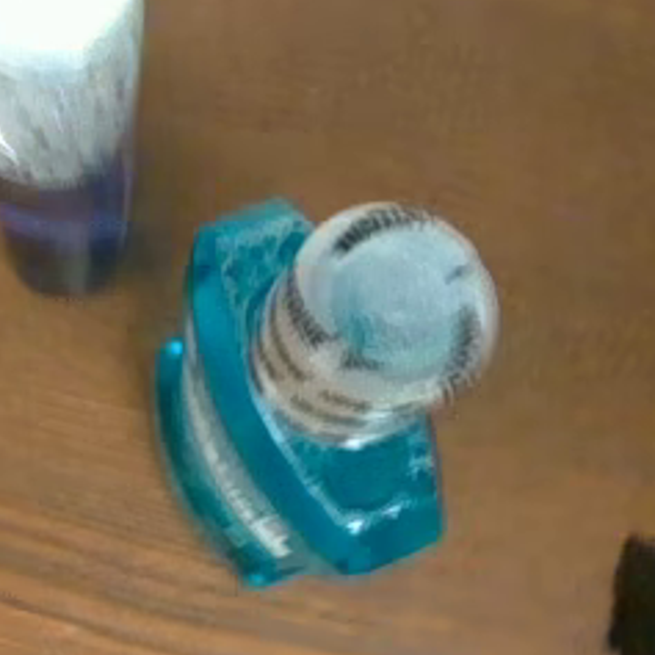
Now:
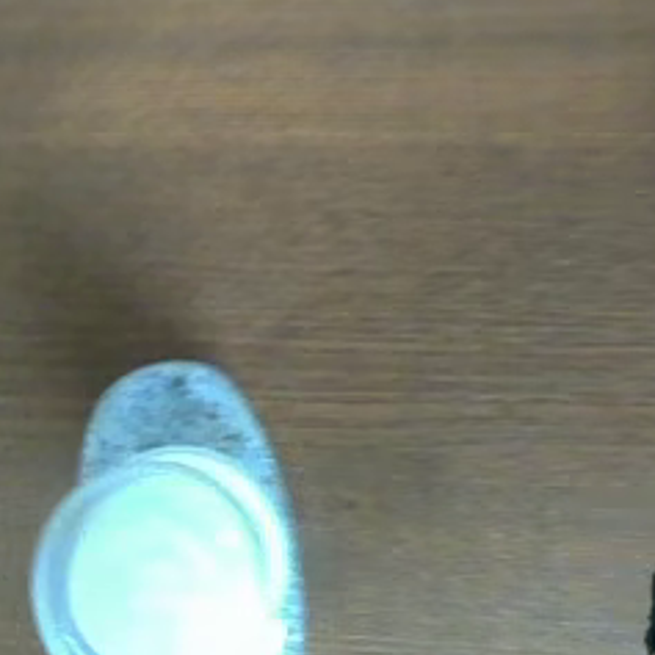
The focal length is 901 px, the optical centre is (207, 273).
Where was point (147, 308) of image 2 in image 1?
hidden
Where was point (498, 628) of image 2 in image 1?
hidden
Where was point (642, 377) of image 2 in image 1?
[454, 156]
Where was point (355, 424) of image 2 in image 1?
[206, 138]
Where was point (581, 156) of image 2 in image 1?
out of view
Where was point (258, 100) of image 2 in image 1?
out of view
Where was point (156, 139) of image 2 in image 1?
out of view
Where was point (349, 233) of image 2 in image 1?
out of view
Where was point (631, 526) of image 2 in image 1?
hidden
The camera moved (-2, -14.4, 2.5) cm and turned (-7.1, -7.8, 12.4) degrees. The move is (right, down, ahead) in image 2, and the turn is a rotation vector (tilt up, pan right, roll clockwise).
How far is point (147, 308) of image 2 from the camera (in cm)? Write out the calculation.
Match in image 1: hidden, so can't triangulate
Depth by eye ≈ 31.0 cm
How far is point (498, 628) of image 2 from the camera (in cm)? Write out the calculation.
Match in image 1: hidden, so can't triangulate
Depth by eye ≈ 27.9 cm
